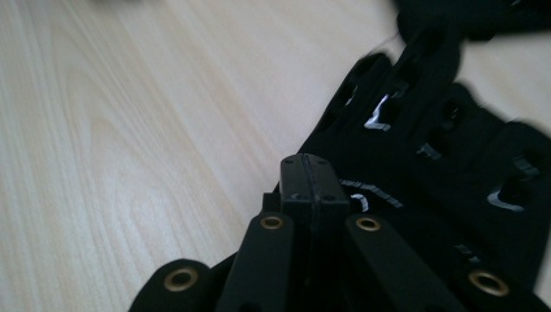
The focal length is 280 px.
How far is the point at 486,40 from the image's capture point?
0.486 ft

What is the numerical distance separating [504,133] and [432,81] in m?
0.035

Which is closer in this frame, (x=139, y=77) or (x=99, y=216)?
(x=99, y=216)

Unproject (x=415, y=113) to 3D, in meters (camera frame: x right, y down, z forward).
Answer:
(0.058, -0.017, 0.117)

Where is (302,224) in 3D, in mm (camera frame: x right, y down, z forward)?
(7, 18, 74)

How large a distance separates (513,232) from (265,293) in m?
0.089

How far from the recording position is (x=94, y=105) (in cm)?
15.1

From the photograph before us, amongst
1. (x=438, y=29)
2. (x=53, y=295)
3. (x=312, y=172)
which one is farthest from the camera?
(x=438, y=29)

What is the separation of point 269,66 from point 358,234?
110 millimetres

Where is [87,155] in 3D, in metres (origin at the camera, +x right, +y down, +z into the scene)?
(-0.093, 0.000, 0.139)

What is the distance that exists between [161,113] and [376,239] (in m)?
0.122

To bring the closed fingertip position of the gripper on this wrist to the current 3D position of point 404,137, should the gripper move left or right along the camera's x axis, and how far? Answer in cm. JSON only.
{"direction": "right", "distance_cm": 4.3}

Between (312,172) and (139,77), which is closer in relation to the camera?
(312,172)

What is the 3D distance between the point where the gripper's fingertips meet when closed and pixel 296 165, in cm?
2.1

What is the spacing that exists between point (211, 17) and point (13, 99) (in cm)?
12.0

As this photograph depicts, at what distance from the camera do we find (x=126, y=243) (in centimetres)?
12.1

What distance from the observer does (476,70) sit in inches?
5.53

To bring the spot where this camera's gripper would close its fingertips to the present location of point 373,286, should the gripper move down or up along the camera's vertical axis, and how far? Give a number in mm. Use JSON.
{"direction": "down", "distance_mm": 18}

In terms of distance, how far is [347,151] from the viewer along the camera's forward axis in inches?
4.41

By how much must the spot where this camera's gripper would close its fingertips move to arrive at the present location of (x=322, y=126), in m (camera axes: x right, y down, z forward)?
(0.011, -0.019, 0.006)

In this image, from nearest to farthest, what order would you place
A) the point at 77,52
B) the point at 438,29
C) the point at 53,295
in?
the point at 53,295 → the point at 438,29 → the point at 77,52

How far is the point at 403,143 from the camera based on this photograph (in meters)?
0.111

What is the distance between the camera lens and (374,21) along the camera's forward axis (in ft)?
0.516

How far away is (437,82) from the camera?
12.4 centimetres

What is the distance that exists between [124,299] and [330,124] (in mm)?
110

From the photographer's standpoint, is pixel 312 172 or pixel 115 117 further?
pixel 115 117

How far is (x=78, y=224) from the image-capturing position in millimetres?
126
